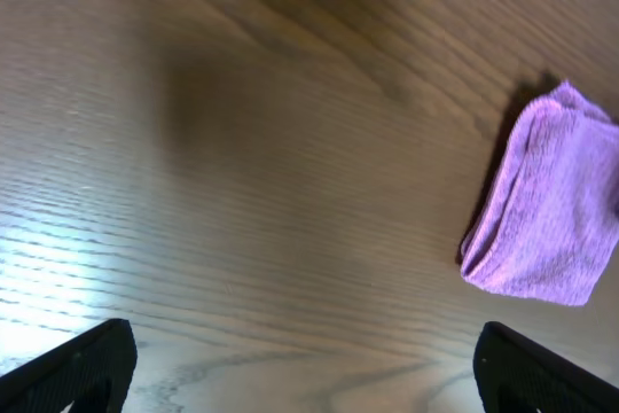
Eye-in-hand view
the purple cloth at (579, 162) distance (gripper tips): 30.0 centimetres
